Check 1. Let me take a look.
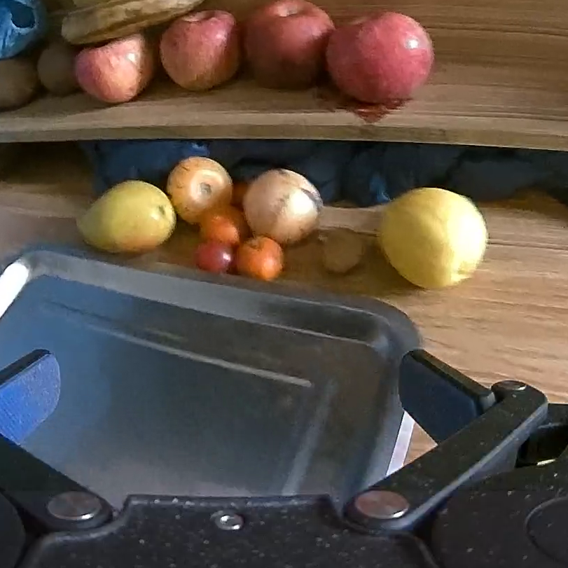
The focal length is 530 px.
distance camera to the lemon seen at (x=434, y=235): 26 centimetres
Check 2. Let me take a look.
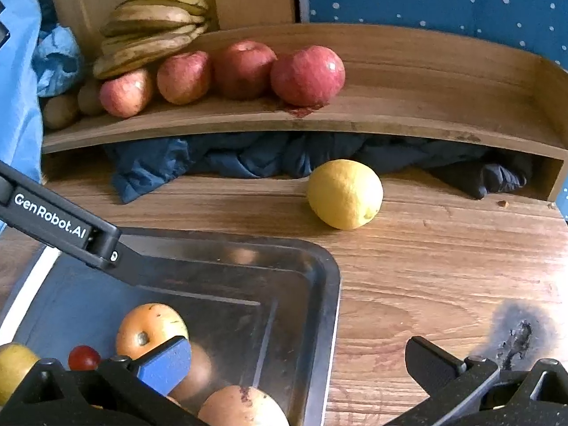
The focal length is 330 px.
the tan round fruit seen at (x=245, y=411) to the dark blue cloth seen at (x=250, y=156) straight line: 25 centimetres
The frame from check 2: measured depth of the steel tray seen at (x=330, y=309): 21 centimetres
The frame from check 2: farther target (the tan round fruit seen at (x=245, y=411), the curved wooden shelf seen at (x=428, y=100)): the curved wooden shelf
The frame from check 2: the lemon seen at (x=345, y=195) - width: 6 centimetres
